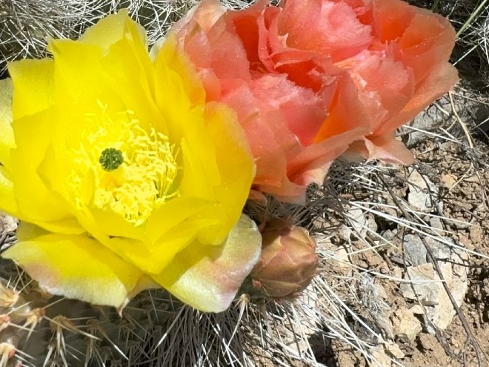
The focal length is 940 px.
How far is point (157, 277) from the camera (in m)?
0.224
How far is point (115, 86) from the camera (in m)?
0.248
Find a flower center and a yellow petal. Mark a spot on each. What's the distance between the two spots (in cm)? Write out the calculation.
Flower center: pixel (125, 167), depth ≈ 23.9 cm
Yellow petal: pixel (76, 267), depth ≈ 22.2 cm
Difference in the image plane ≈ 2.4 cm
Depth difference = 23.9 - 22.2 = 1.7 cm
Straight-line distance = sqrt(difference in the image plane^2 + depth difference^2) = sqrt(2.4^2 + 1.7^2) = 2.9 cm
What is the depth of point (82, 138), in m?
0.244
